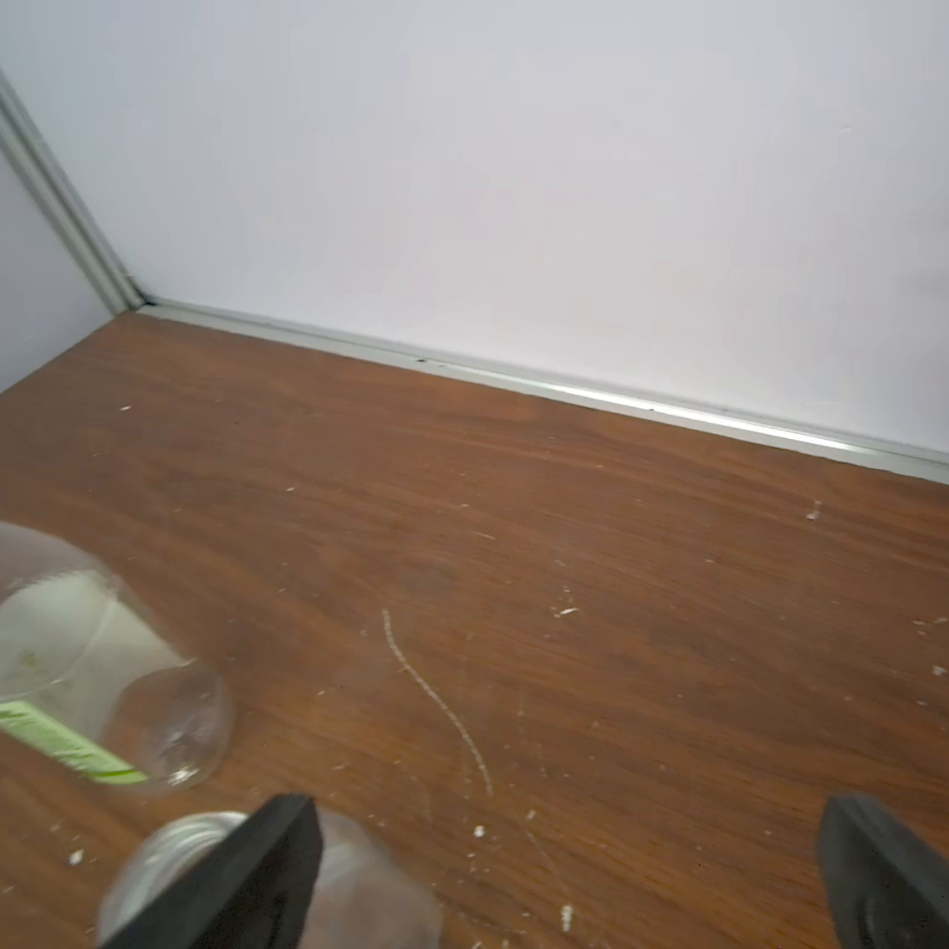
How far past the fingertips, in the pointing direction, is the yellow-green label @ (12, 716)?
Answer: approximately 11.1cm
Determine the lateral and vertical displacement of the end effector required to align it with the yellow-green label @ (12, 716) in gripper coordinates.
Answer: left by 22.8cm, down by 9.3cm
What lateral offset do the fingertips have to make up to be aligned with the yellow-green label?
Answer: left by 22.8cm
